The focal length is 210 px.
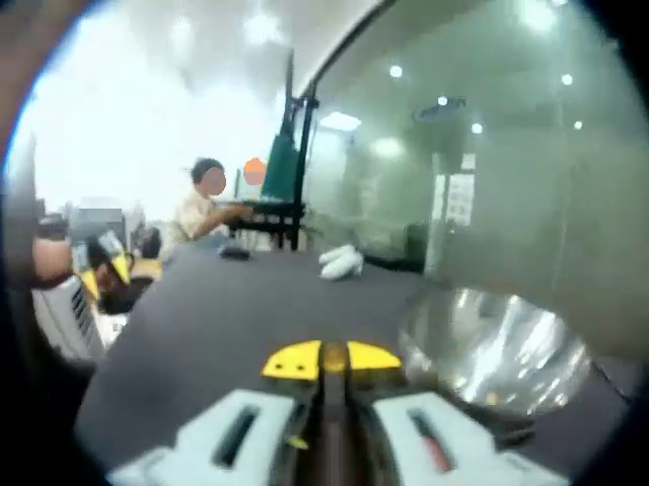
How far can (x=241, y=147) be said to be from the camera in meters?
3.38

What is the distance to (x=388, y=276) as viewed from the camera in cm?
56.8

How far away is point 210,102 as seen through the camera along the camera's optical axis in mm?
2736

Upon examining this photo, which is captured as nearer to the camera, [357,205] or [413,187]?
[413,187]

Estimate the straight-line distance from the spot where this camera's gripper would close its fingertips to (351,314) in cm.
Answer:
22.2

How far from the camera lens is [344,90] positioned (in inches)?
46.63

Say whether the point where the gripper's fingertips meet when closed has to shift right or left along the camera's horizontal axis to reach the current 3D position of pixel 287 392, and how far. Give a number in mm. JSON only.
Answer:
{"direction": "left", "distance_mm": 27}

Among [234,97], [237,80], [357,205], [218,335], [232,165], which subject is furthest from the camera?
[232,165]

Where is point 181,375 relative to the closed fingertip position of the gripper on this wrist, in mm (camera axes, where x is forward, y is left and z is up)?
(17, 166, -78)

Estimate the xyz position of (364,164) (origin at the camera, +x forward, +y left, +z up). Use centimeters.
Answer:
(99.4, -15.7, 39.8)

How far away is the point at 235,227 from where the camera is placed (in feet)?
5.66

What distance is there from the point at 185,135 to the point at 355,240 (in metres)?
3.97

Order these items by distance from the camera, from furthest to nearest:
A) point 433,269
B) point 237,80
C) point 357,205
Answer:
point 237,80 → point 357,205 → point 433,269

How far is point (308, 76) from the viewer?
1821 mm

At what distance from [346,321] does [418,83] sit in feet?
2.75

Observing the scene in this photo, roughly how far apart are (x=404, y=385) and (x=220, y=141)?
4265mm

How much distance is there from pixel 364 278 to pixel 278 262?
0.25 metres

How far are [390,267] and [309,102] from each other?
806mm

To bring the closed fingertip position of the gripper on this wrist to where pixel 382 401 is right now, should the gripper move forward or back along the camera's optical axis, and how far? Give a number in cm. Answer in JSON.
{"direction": "back", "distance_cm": 7.4}

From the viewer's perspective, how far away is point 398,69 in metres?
0.67

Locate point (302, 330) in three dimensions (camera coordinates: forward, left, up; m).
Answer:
(0.278, 0.042, -0.120)

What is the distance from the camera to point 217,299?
1.072 ft

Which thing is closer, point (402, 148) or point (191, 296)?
point (191, 296)

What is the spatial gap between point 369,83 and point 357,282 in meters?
1.04

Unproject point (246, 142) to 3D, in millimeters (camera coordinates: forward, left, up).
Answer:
(3369, 1583, 1894)

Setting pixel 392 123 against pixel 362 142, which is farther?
pixel 362 142

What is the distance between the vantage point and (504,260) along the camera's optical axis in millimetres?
392
